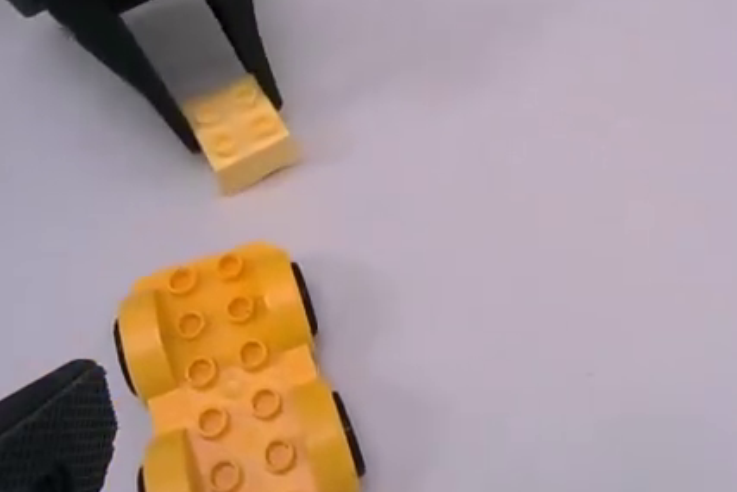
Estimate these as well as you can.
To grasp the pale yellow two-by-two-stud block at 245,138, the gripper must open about 3.1 centimeters.
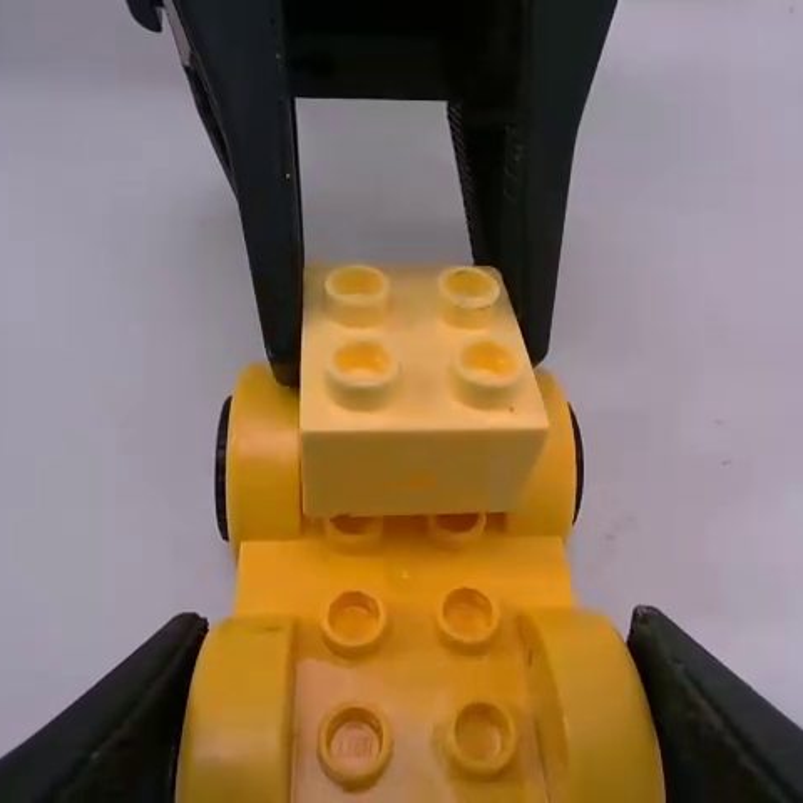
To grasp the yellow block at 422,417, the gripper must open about 3.2 centimeters.
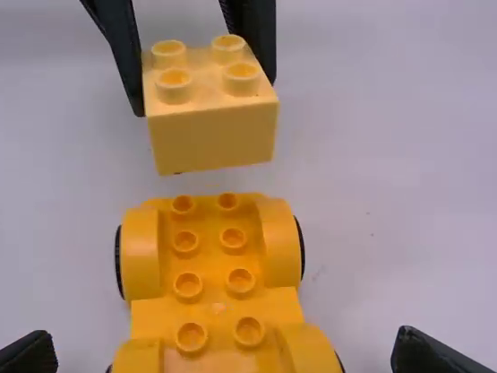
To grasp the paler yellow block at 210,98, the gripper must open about 3.2 centimeters.
